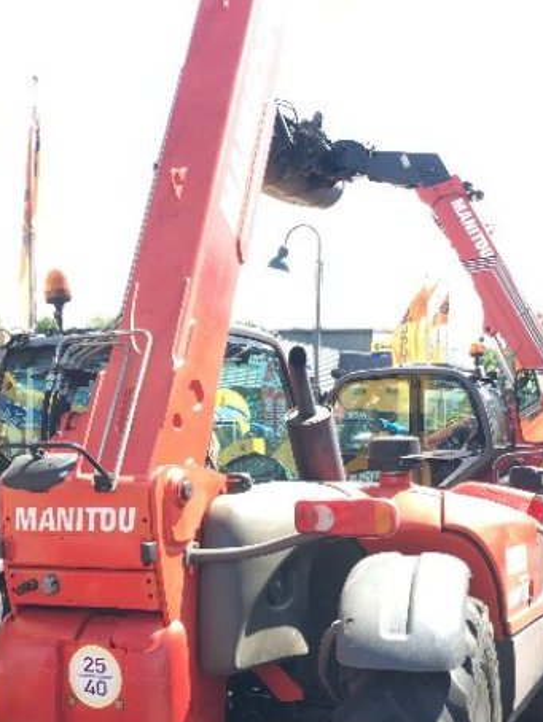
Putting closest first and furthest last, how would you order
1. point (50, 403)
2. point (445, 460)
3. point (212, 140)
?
point (212, 140) < point (50, 403) < point (445, 460)

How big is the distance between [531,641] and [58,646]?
7.28ft

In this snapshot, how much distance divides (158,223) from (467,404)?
17.1ft

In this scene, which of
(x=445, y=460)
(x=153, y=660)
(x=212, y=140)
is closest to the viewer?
(x=153, y=660)

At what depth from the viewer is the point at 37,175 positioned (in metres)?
12.4

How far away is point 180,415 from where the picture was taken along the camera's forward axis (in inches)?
143

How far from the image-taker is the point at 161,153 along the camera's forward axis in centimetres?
403

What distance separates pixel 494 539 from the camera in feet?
14.2

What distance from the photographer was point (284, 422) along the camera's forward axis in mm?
5633

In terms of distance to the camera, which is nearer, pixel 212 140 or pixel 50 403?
pixel 212 140

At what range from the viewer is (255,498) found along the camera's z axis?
151 inches

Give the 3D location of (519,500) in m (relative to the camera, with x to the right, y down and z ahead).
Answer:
(1.26, 0.71, 5.57)

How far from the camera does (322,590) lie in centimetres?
439

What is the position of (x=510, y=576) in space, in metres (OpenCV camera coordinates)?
(0.96, 0.87, 4.43)

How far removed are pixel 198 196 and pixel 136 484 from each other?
1106 millimetres

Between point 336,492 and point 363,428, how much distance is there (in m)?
5.06

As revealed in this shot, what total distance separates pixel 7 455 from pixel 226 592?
3026mm

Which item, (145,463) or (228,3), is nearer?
(145,463)

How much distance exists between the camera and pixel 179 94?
4095mm

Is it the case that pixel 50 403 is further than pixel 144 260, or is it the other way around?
pixel 50 403

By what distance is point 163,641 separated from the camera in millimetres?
3307

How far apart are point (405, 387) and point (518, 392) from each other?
1.87 meters

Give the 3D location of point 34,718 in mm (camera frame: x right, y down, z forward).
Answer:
(-760, 1147, 3417)
